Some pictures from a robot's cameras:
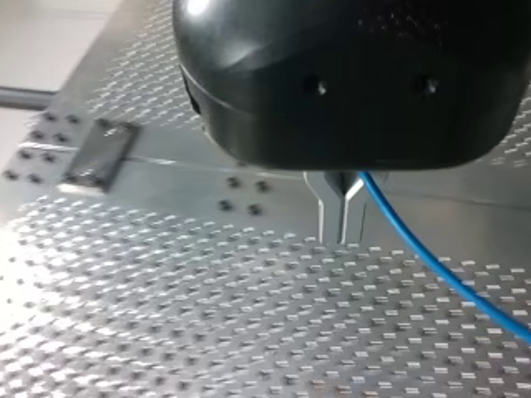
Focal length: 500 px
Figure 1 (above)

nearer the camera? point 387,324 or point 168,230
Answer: point 387,324
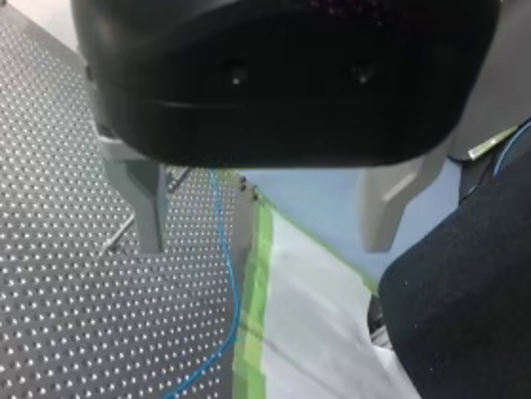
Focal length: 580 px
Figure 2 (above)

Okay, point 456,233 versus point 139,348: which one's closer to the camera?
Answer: point 139,348
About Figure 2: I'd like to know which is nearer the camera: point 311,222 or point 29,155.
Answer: point 29,155
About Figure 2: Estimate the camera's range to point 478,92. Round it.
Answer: 1.58 meters
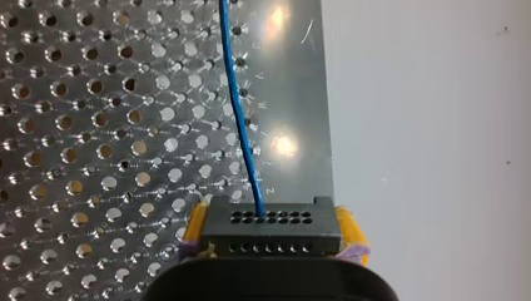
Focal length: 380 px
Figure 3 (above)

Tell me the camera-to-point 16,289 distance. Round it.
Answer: 0.23 meters
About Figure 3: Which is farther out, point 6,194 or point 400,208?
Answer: point 400,208
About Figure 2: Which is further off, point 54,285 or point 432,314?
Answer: point 432,314
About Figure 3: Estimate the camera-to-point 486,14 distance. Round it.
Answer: 0.31 meters
